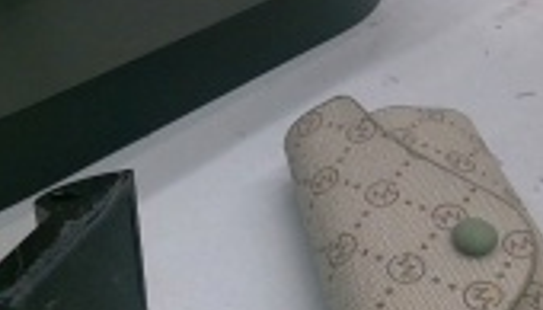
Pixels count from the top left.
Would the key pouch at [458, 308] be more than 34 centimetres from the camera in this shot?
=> No
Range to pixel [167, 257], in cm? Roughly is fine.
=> 19
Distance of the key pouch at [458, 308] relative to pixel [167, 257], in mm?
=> 85
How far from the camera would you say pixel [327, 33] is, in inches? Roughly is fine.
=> 11
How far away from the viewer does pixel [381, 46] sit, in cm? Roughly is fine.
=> 28
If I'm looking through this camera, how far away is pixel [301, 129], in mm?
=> 200
